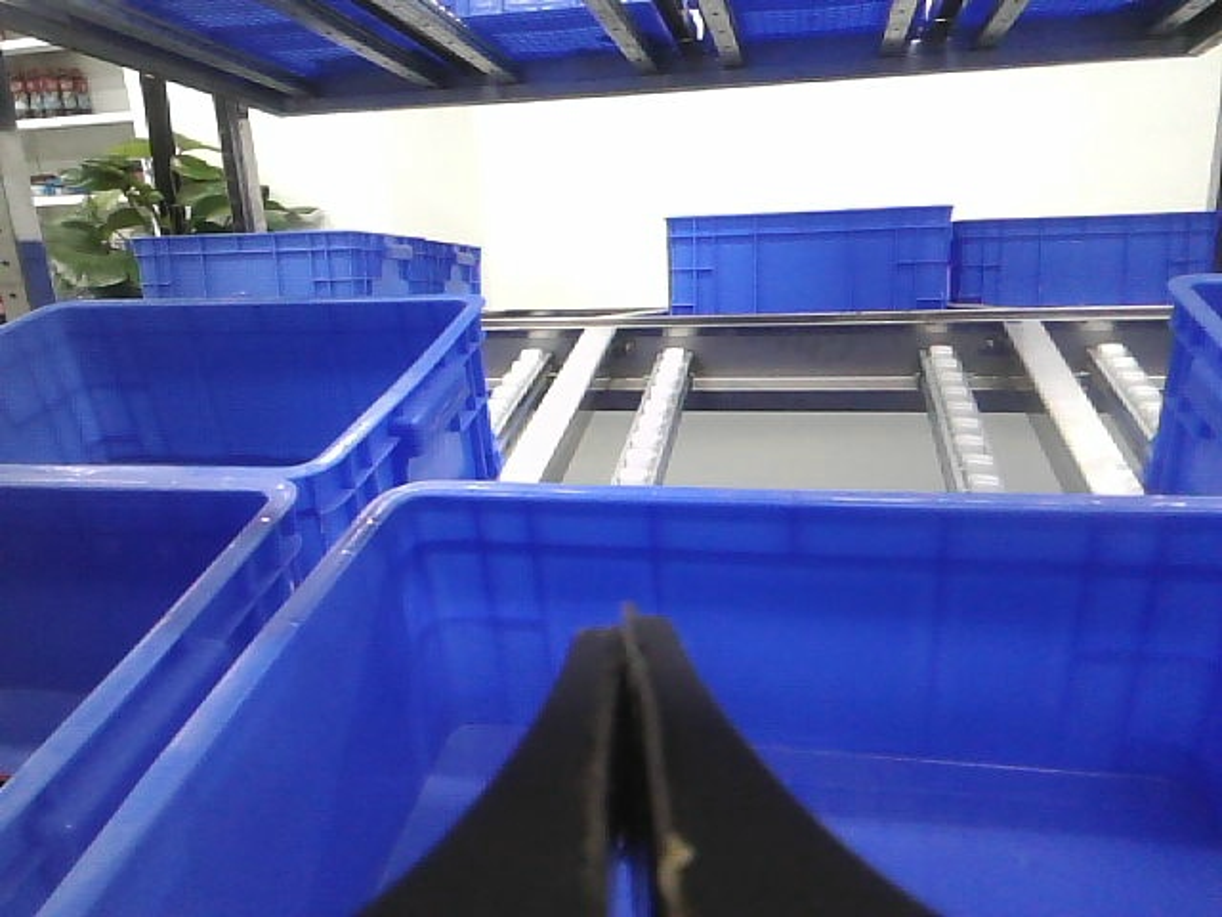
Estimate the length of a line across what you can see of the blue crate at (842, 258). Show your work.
True size: about 41.9 cm
Edge pixels: (671, 265), (948, 257)
Size in the image = sqrt((948 - 671)^2 + (265 - 257)^2) = 277 px
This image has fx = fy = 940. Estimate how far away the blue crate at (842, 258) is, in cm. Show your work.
Depth = focal length * true size / size in the image = 940 * 41.9 / 277 = 142.2 cm
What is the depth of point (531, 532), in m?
0.488
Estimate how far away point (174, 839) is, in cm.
31.9
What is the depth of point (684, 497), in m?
0.464
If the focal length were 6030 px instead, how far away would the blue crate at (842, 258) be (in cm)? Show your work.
Depth = focal length * true size / size in the image = 6030 * 41.9 / 277 = 912.1 cm
